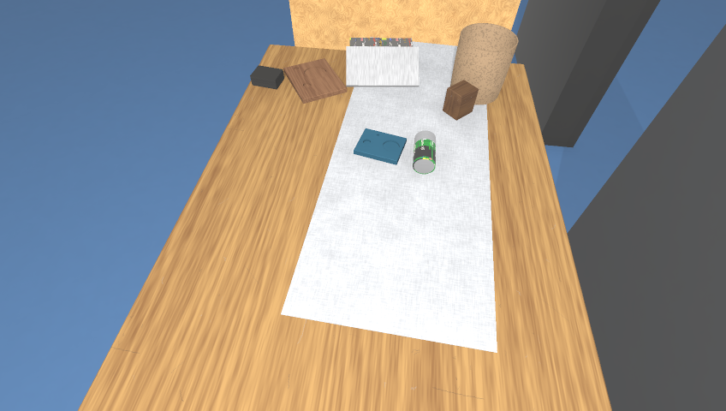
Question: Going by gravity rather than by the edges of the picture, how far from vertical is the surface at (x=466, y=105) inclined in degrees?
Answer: 0°.

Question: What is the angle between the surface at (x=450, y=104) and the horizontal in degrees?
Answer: 90°.

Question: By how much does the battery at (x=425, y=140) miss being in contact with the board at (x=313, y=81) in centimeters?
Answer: 17.8 cm.

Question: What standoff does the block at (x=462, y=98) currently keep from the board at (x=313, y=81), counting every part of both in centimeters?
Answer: 17.5 cm.

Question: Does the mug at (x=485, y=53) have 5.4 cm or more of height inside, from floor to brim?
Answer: Yes.

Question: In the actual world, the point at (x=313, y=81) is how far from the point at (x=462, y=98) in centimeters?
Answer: 27.0 cm.

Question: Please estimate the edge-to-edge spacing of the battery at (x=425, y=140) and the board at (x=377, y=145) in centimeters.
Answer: 1.4 cm.

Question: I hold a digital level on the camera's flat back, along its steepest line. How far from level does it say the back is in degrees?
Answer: 39°.

